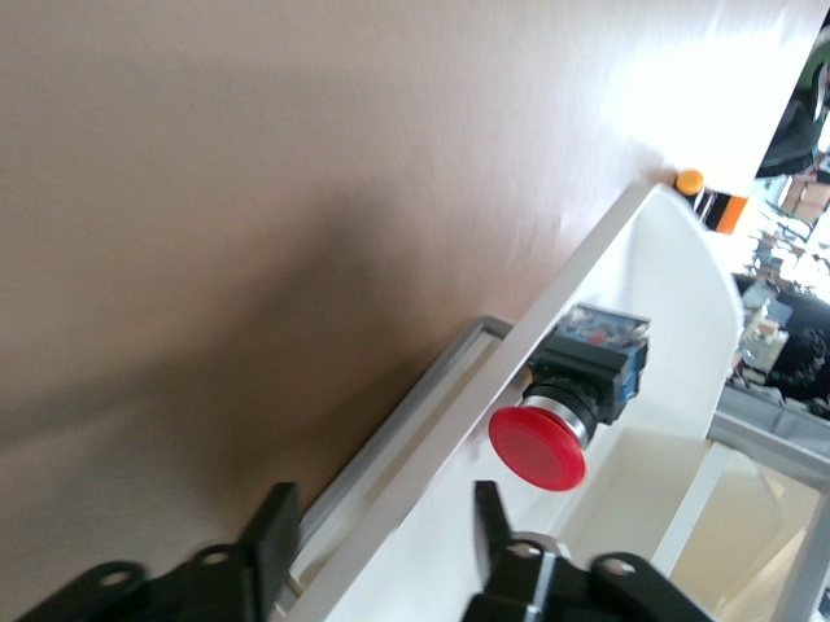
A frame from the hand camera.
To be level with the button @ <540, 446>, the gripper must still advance 3 cm.
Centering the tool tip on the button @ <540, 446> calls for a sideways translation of 6 cm to the right.
